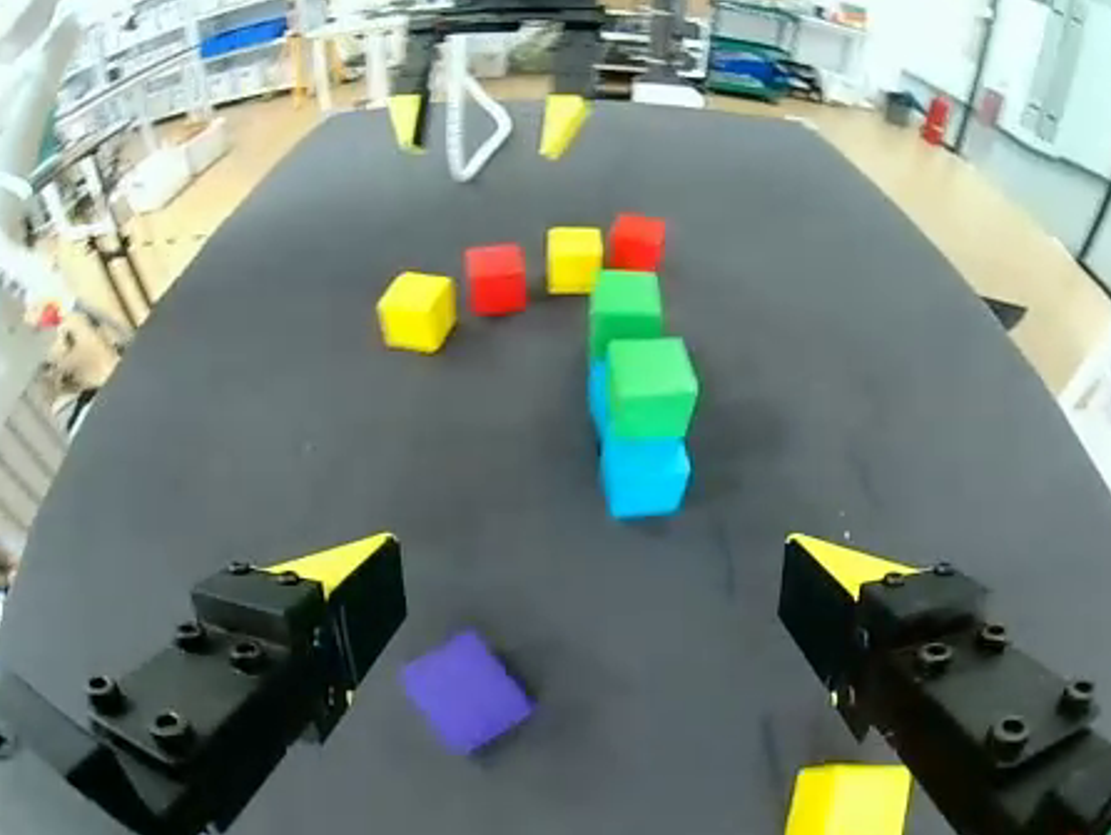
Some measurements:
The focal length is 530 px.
Quick check: width of the green cube at pixel x=653, y=387?
33 millimeters

Of the green cube at pixel x=653, y=387 and the solid red cube at pixel x=499, y=290, which sits deeper in the scene?
the solid red cube

Range to the small glossy yellow cube at pixel x=576, y=250?
313 millimeters

